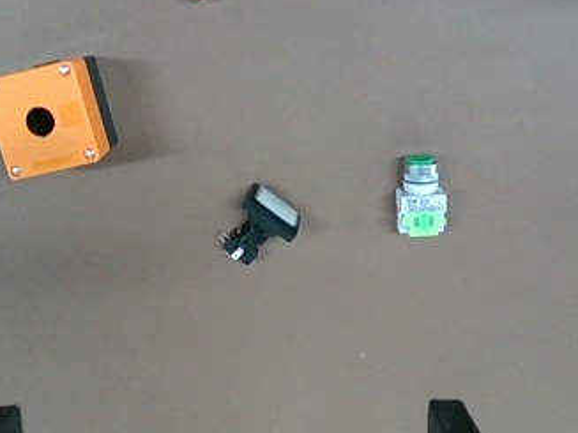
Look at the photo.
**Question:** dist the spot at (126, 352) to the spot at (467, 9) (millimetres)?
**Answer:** 418

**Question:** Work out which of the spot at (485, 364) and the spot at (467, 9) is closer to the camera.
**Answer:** spot at (467, 9)

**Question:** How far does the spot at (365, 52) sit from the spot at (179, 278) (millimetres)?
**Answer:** 251

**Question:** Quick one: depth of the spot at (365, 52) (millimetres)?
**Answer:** 549

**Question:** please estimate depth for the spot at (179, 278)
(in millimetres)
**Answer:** 606

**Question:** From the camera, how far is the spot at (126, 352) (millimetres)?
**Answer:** 627

